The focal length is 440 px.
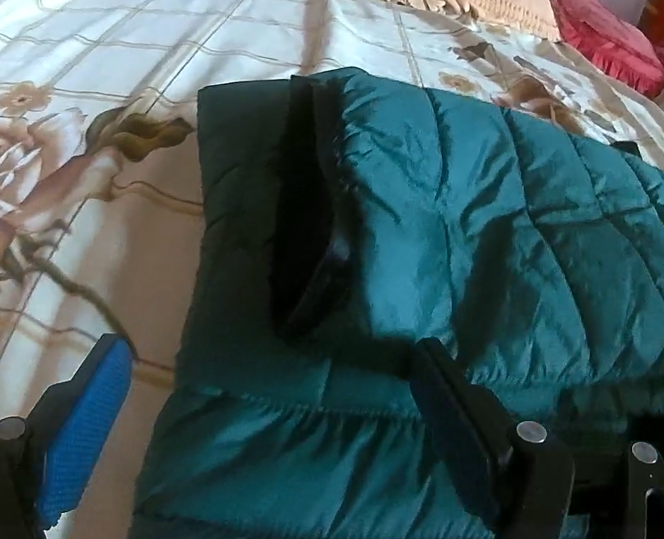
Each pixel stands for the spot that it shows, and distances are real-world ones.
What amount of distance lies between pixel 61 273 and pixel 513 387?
0.198 m

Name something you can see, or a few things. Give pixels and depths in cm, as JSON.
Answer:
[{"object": "dark green quilted jacket", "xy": [522, 269], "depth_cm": 14.5}]

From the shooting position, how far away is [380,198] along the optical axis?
0.422ft

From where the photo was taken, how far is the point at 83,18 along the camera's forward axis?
0.364 m

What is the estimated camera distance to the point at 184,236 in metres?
0.211

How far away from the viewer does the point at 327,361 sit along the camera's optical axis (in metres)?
0.140

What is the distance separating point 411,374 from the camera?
0.377 feet

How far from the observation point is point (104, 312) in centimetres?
17.5

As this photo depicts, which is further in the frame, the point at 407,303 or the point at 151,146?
the point at 151,146

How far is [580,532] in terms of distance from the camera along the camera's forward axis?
0.404 ft

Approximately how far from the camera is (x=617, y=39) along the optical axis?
0.704 meters

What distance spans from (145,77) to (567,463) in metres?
0.355

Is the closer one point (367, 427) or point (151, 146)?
point (367, 427)

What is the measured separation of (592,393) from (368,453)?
0.298ft

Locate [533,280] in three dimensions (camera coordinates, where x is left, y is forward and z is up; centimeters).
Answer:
(-7.1, 14.2, -0.5)

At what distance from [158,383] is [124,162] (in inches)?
5.53

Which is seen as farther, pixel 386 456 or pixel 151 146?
pixel 151 146

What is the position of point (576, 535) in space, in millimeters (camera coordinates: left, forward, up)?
(-96, 123, -101)
